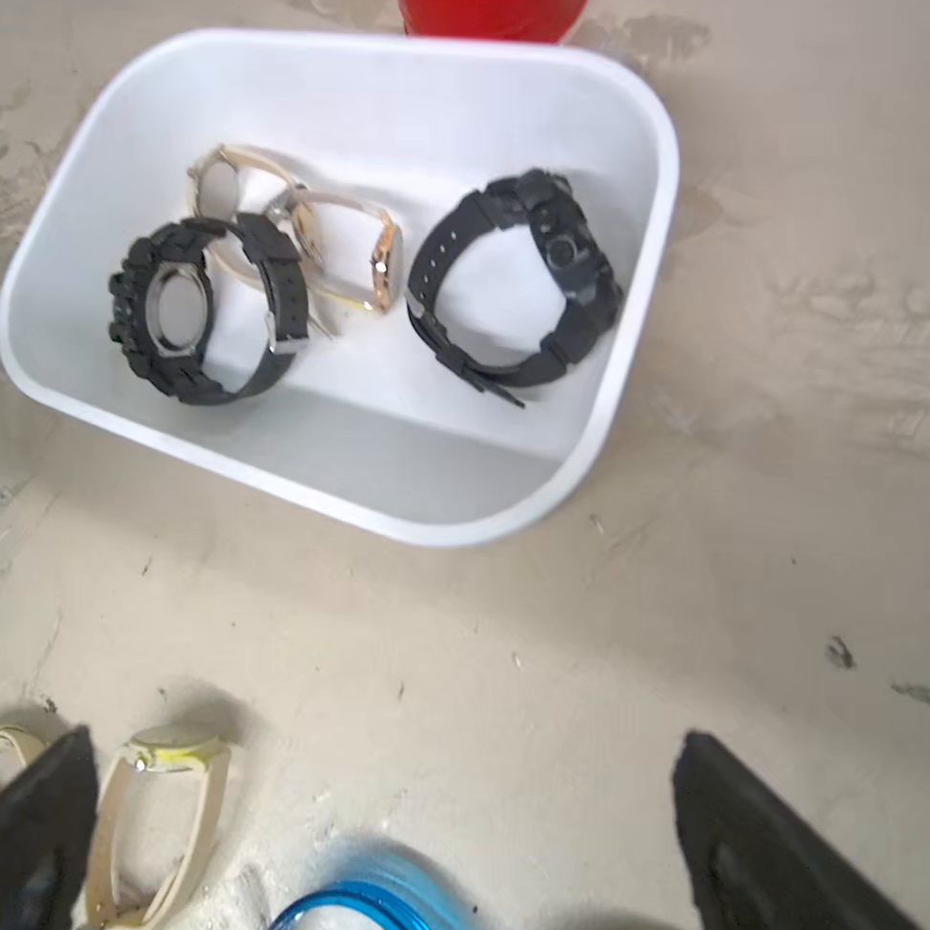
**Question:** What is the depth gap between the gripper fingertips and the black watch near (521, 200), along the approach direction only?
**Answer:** 17.9 centimetres

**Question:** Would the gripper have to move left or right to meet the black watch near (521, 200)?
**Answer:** Right

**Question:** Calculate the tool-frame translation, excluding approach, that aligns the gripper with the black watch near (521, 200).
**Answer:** Right 4.7 centimetres, then up 4.9 centimetres

